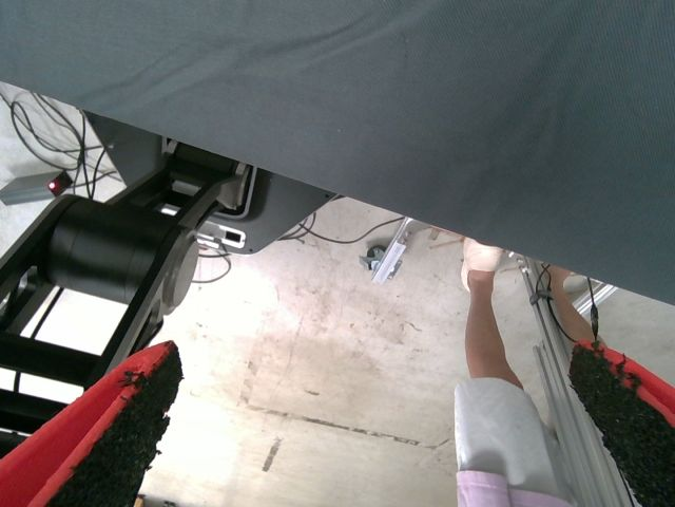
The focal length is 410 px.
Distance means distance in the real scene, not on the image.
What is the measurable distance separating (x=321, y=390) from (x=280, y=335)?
1.734 feet

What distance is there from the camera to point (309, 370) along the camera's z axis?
213.0 centimetres

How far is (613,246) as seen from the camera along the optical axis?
10.02 inches

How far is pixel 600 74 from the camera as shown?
191 millimetres

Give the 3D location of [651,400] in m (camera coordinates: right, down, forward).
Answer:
(0.057, 0.026, 0.073)

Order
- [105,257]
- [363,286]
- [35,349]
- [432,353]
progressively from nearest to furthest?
[35,349], [105,257], [363,286], [432,353]

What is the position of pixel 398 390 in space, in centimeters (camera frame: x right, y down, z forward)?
(31.4, 70.0, 219.8)

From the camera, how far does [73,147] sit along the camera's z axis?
1320 millimetres

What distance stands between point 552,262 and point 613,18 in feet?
0.468

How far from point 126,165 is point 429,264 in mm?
1053

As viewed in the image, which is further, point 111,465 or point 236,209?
point 236,209

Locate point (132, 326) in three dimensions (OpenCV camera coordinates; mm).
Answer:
(-225, 72, 438)

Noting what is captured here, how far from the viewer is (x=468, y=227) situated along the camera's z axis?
0.257 metres

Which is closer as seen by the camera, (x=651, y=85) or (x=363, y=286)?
(x=651, y=85)

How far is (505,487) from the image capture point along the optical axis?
2.607ft

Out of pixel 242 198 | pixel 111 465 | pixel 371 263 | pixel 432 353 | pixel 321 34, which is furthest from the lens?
pixel 432 353

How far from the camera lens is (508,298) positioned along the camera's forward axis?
1576 mm

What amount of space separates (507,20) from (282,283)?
1.550 m

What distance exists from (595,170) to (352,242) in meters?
1.279

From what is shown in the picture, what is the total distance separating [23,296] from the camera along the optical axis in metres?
0.481

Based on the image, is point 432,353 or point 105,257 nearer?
point 105,257

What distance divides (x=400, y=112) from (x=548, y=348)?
947 millimetres

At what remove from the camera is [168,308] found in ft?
1.751
